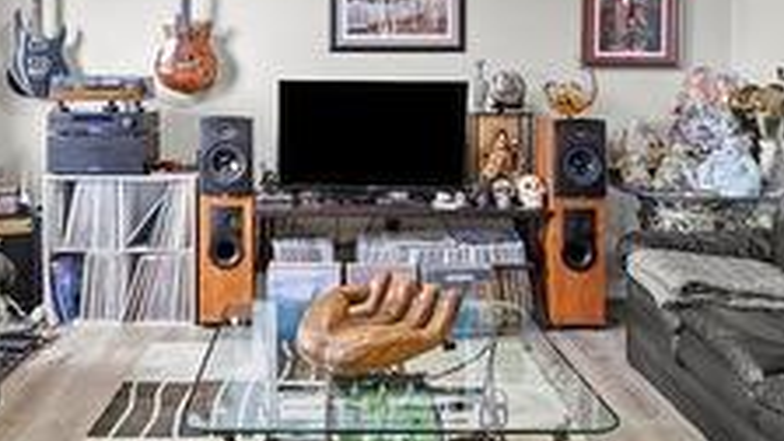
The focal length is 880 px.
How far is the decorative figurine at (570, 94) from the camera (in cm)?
439.5
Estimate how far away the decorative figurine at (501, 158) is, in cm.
430.5
